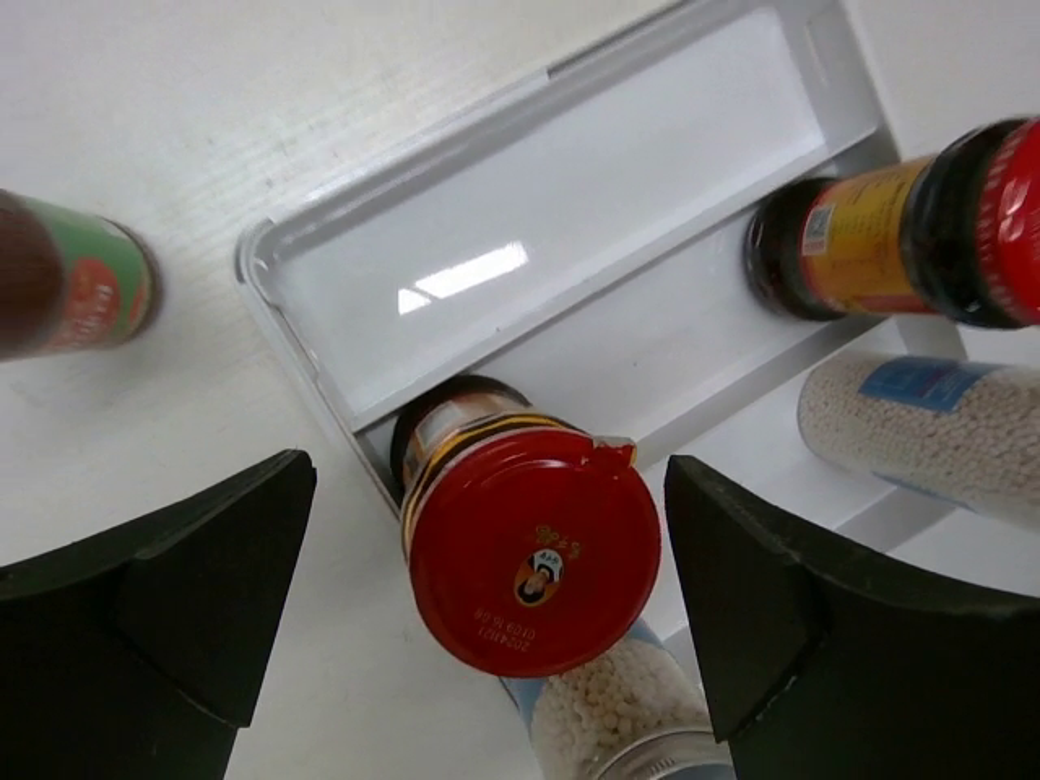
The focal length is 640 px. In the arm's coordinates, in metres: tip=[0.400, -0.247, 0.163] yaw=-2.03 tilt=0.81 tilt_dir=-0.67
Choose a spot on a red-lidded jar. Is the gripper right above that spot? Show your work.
Red-lidded jar: pixel (535, 551)
Going straight down, the gripper lands at: (482, 464)
Error right in the picture ≈ 0.013 m
Error up in the picture ≈ -0.022 m
Picture right, in the arm's axes = (cos(yaw), sin(yaw)) = (cos(-2.03), sin(-2.03)) = (-0.443, -0.896)
Picture up, in the arm's axes = (-sin(yaw), cos(yaw)) = (0.896, -0.443)
Move = error right · picture right + error up · picture up = 0.013 · (-0.443, -0.896) + (-0.022) · (0.896, -0.443) = (-0.025, -0.002) m
Goal = tip + move = (0.400, -0.247) + (-0.025, -0.002) = (0.375, -0.249) m
Length of the move = √((-0.025)² + (-0.002)²) = 0.025 m
Lined up (within 0.02 m)? 0.025 ≥ 0.02, so no
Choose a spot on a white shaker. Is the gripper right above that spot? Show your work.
White shaker: pixel (626, 733)
Going straight down, the gripper lands at: (482, 464)
Error right in the picture ≈ 0.041 m
Error up in the picture ≈ -0.079 m
Picture right, in the arm's axes = (cos(yaw), sin(yaw)) = (cos(-2.03), sin(-2.03)) = (-0.443, -0.896)
Picture up, in the arm's axes = (-sin(yaw), cos(yaw)) = (0.896, -0.443)
Move = error right · picture right + error up · picture up = 0.041 · (-0.443, -0.896) + (-0.079) · (0.896, -0.443) = (-0.089, -0.002) m
Goal = tip + move = (0.400, -0.247) + (-0.089, -0.002) = (0.311, -0.249) m
Length of the move = √((-0.089)² + (-0.002)²) = 0.089 m
Lined up (within 0.02 m)? 0.089 ≥ 0.02, so no
